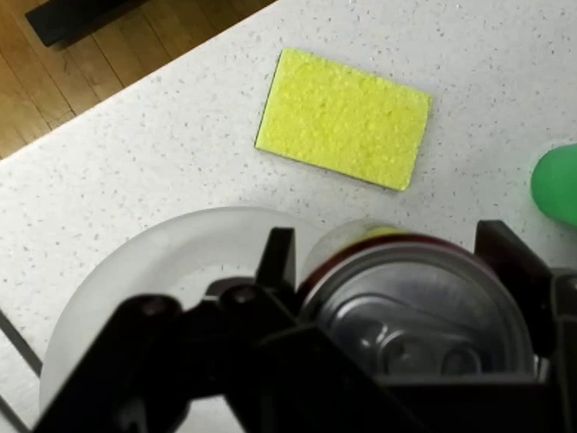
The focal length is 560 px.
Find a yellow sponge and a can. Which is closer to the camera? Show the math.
Yellow sponge: at (343, 122), depth ≈ 38.2 cm
Can: at (408, 301), depth ≈ 12.7 cm
Depths: 12.7 < 38.2
Closer to the camera: can
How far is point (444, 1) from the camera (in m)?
0.41
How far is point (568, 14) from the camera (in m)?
0.43
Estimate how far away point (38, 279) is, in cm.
36.3
